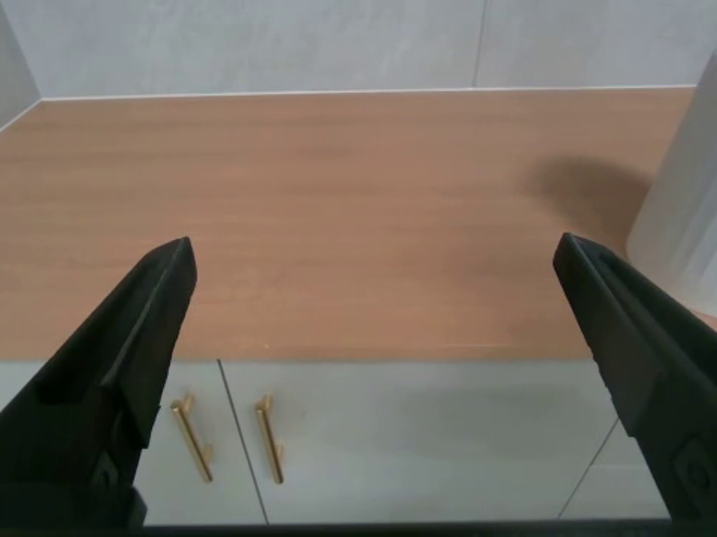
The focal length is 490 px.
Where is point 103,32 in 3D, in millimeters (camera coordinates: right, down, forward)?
(-427, -397, 798)

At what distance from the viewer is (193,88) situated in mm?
863

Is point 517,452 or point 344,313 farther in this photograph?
point 517,452

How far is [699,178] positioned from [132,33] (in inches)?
32.80

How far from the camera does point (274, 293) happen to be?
46.0 cm

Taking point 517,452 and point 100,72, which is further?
point 100,72

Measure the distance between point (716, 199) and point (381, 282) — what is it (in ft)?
0.925

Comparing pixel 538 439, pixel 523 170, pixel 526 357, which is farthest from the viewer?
pixel 523 170

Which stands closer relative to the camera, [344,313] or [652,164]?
[344,313]

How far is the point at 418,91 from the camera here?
0.878 metres

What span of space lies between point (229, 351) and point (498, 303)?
9.57 inches

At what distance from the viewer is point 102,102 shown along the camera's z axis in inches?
33.69

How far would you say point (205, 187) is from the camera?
24.29 inches

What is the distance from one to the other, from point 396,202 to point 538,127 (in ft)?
1.049

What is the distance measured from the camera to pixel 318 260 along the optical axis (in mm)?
498

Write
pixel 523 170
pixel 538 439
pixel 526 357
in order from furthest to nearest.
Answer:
pixel 523 170, pixel 538 439, pixel 526 357

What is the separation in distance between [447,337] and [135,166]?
50.0 centimetres

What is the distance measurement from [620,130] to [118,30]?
818 millimetres

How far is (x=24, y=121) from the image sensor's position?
0.791m

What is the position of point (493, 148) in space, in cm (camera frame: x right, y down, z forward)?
(19.2, -17.1, 70.0)

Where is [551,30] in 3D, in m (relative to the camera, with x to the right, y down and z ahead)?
(0.318, -0.392, 0.808)

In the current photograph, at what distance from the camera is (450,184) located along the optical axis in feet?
2.021

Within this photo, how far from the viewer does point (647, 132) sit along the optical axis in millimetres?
730
